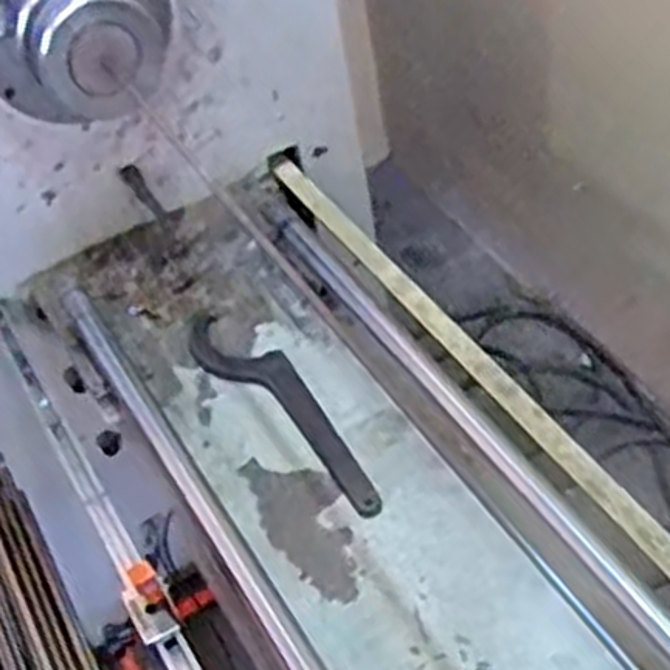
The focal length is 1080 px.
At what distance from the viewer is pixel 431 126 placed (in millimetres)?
2094

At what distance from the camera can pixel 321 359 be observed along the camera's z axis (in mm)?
1051

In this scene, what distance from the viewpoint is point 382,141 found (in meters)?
2.183

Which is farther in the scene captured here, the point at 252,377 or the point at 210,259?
the point at 210,259

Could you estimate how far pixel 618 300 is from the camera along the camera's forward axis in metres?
1.814

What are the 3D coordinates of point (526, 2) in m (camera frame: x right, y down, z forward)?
(0.323, -0.549, 1.893)

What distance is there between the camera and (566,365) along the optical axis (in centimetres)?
181.8

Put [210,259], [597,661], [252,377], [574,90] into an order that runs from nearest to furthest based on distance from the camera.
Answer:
1. [597,661]
2. [252,377]
3. [210,259]
4. [574,90]

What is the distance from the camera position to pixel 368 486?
924mm

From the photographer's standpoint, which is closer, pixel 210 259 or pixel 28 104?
pixel 28 104

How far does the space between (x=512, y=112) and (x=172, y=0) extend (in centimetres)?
98.3

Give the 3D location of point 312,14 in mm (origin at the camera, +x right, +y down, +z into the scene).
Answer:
(-22, -331, 1192)

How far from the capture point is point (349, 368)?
1038 mm

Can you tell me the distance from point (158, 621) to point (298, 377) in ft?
0.950

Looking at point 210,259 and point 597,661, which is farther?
point 210,259

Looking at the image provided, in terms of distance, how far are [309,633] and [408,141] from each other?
4.791ft

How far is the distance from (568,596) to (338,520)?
20.4cm

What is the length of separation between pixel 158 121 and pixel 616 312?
3.188ft

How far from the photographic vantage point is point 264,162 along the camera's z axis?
1.261m

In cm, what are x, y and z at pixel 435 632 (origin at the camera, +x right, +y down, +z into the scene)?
(7.8, 23.1, 81.6)

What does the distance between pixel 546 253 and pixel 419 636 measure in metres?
1.229

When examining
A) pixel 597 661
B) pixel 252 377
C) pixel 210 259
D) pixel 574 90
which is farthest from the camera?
pixel 574 90

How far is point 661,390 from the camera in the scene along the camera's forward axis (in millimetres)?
1722
